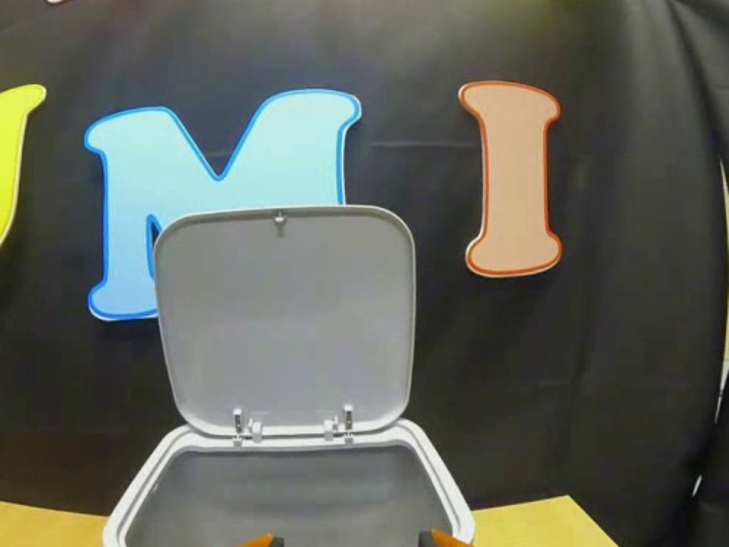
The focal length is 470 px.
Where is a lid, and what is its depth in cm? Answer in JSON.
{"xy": [285, 282], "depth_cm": 32.5}
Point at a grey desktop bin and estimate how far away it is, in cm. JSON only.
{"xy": [291, 461], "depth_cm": 36.9}
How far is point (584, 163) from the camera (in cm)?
53.3
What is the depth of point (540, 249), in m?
0.56
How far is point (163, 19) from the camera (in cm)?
45.1
